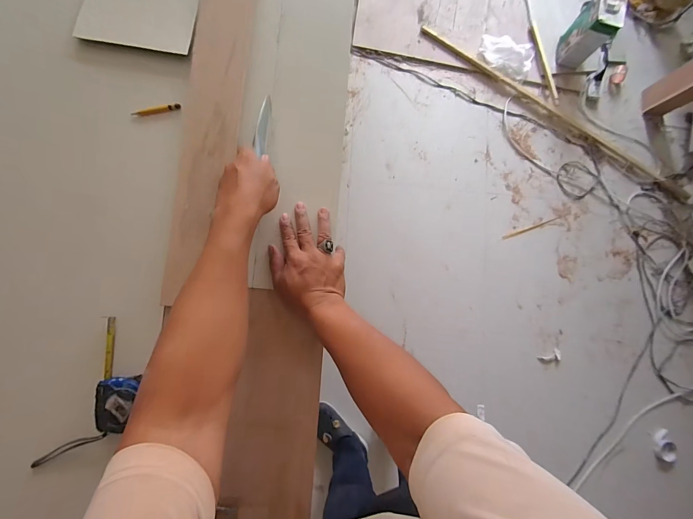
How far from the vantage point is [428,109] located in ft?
4.53

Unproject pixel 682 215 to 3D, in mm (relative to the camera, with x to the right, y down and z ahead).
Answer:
(1522, -200, 1438)

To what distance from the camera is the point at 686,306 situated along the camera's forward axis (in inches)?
54.45

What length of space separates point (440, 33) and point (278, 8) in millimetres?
1191

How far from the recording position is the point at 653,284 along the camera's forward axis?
137.5 centimetres

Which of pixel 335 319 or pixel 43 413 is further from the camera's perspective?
pixel 43 413

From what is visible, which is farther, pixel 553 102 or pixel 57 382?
pixel 553 102

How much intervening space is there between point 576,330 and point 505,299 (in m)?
0.31

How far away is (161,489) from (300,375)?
0.27 metres

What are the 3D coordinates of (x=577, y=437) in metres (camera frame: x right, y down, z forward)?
(0.920, 0.712, 1.266)

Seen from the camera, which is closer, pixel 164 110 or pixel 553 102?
pixel 164 110

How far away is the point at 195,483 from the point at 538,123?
1.72 meters

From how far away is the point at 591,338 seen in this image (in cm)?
130.3

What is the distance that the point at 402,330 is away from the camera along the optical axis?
4.123 ft

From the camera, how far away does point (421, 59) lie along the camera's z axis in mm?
1402

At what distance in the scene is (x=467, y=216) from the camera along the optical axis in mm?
1351

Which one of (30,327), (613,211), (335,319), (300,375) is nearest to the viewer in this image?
(335,319)

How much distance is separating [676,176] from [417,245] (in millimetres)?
1253

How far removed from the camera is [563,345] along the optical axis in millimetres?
1309

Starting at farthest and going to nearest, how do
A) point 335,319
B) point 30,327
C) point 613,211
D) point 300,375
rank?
point 613,211 → point 30,327 → point 300,375 → point 335,319

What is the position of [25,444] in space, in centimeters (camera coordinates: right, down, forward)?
(-67.9, 39.2, 67.1)

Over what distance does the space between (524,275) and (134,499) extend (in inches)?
57.40

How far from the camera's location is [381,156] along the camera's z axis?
134.5 centimetres
